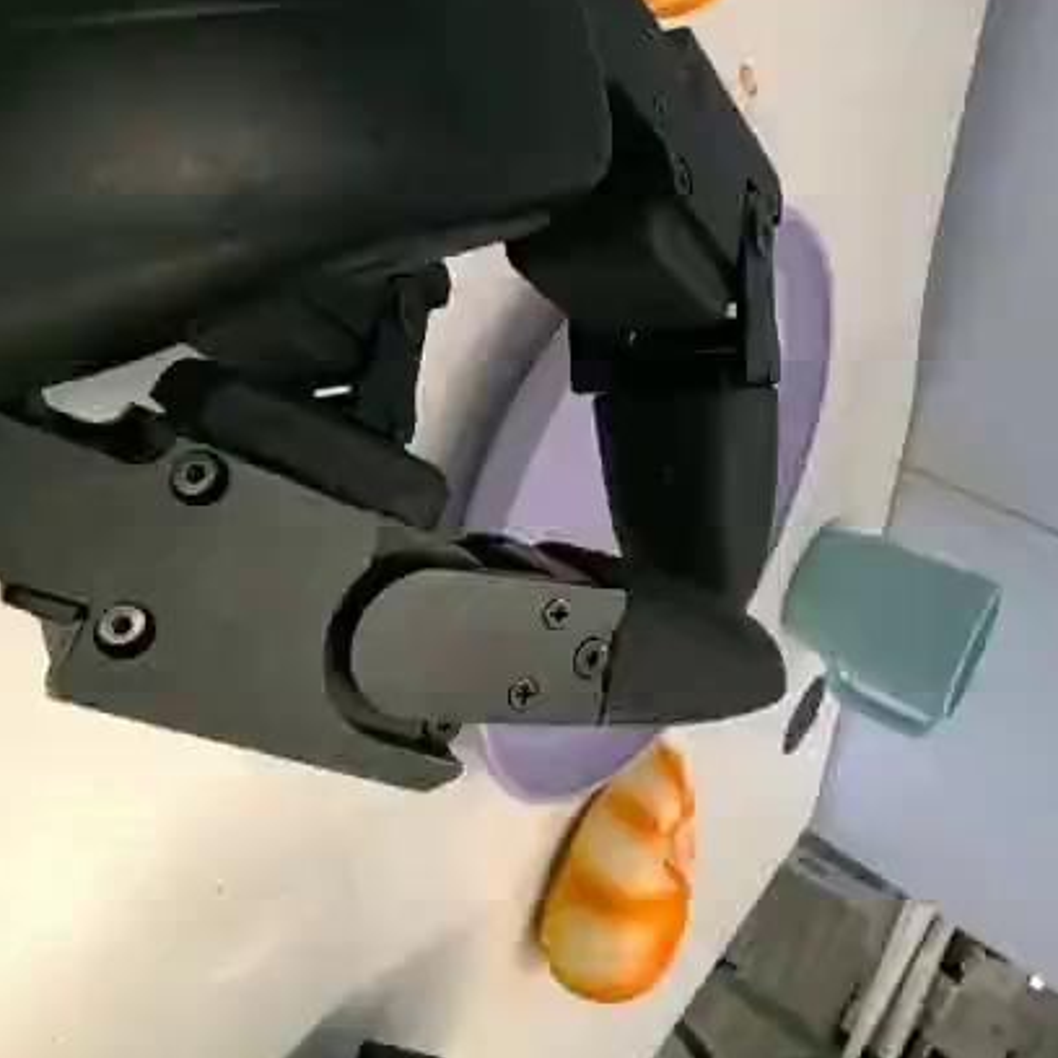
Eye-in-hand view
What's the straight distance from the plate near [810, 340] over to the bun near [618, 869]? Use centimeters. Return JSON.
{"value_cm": 22.1}

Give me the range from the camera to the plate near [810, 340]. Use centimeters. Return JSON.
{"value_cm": 36.0}

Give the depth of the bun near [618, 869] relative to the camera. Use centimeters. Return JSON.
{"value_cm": 40.5}

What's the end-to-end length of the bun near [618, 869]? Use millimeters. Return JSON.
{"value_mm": 107}

